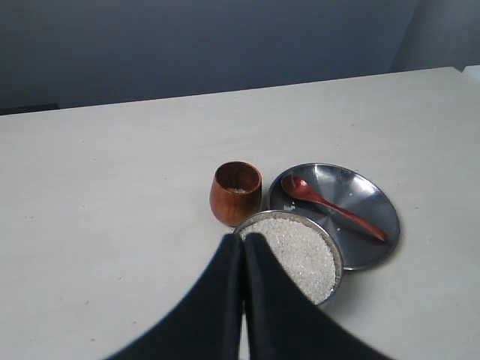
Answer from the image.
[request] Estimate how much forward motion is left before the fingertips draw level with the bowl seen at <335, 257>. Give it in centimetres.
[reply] Approximately 28.4 centimetres.
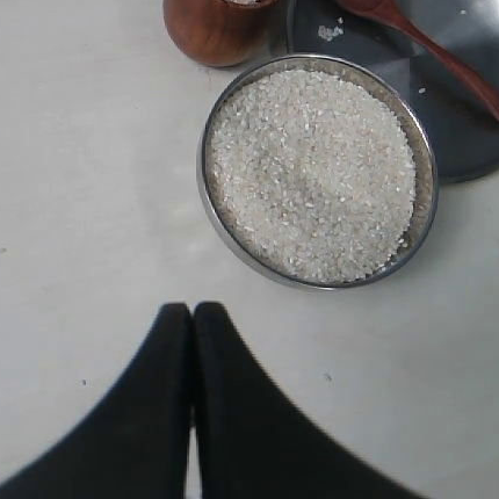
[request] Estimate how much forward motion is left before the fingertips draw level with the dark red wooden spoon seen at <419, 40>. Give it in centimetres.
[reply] Approximately 33.0 centimetres.
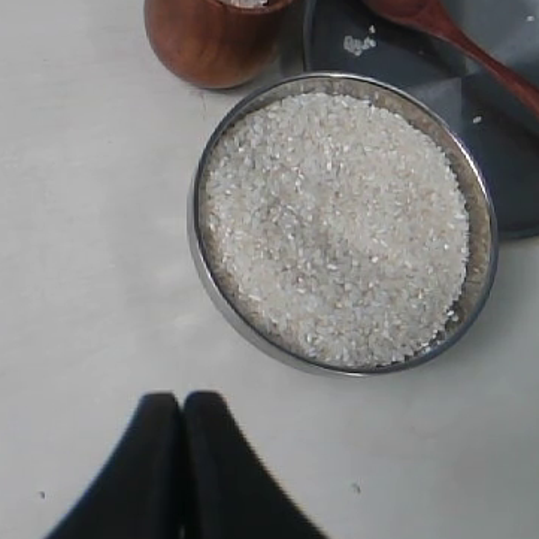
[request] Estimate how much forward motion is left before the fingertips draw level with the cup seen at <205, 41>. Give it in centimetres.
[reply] Approximately 25.2 centimetres.
